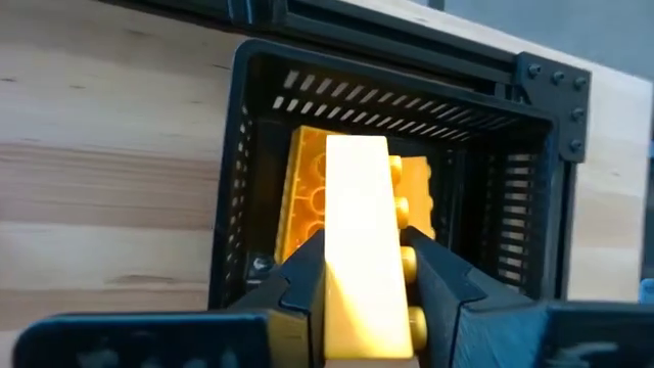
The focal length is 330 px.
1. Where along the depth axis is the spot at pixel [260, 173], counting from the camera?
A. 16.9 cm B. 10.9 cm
A. 16.9 cm
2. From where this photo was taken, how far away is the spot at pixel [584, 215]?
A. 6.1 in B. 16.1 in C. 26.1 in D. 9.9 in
D. 9.9 in
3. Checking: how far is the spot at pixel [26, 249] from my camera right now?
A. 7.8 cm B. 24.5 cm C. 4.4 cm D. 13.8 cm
D. 13.8 cm
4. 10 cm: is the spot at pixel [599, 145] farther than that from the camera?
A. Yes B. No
A. Yes
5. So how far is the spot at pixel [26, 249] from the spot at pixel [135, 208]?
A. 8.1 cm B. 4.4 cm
B. 4.4 cm
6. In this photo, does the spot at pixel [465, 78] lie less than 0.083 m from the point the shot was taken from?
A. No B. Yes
A. No
